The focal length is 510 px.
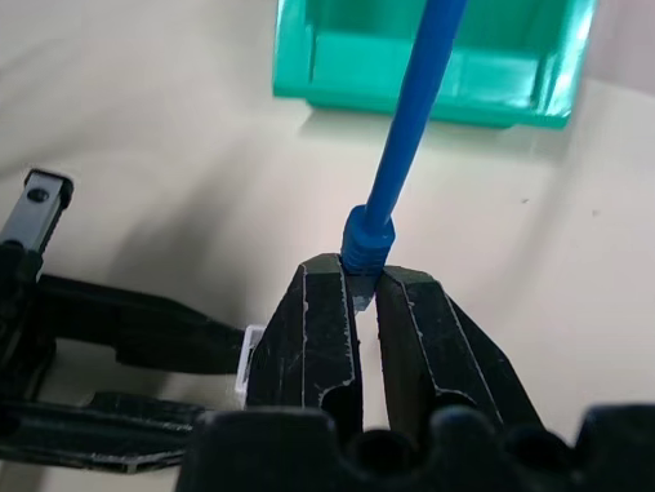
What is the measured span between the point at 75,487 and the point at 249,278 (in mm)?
88

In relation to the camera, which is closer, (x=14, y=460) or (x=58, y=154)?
(x=14, y=460)

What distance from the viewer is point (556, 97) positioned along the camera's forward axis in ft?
0.655

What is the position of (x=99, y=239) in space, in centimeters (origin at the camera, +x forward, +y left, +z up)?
(19.5, 8.7, 0.2)

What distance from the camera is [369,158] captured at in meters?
0.231

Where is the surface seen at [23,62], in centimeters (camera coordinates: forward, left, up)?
(22.1, 13.2, 7.9)

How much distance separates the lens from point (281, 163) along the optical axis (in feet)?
0.736

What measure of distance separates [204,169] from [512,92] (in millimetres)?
129

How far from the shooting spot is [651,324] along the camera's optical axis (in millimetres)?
188

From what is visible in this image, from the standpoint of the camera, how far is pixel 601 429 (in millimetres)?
64

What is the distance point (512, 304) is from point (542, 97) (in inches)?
3.20

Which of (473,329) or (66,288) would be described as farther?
(66,288)

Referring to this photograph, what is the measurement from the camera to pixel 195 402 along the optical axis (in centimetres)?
16.9

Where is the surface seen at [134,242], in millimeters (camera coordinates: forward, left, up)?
(196, 74, 1)

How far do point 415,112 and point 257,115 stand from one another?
16.3 cm

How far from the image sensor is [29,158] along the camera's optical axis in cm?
20.4

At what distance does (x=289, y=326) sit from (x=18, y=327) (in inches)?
3.59

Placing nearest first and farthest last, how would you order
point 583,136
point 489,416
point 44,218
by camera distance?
point 489,416 < point 44,218 < point 583,136

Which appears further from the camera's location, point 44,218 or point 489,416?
point 44,218

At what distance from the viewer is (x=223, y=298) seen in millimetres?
188

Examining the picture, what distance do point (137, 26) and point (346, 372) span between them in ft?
0.746

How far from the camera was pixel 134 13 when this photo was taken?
244 millimetres

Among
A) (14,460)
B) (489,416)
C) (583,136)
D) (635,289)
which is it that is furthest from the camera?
(583,136)
